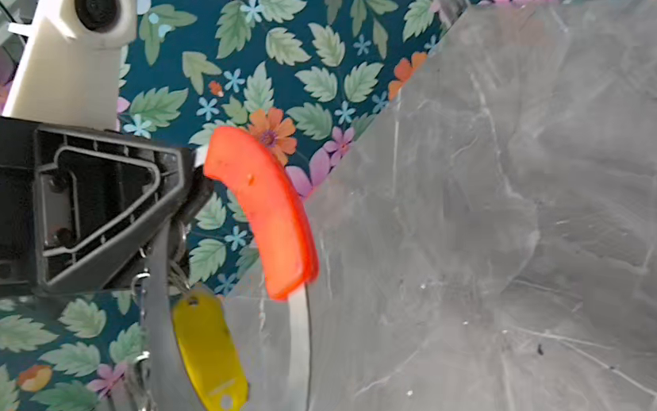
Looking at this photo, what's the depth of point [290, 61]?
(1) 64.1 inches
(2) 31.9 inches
2

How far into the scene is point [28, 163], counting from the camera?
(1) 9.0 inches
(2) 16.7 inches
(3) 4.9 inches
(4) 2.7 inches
1

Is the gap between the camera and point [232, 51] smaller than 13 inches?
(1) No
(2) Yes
1

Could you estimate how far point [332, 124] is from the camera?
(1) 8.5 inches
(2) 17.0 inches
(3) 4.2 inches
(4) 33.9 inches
4

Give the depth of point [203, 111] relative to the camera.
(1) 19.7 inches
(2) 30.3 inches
2

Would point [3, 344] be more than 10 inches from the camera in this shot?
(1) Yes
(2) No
1

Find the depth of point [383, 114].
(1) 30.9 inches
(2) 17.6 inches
1

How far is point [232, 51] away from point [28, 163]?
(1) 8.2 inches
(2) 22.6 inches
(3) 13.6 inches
2

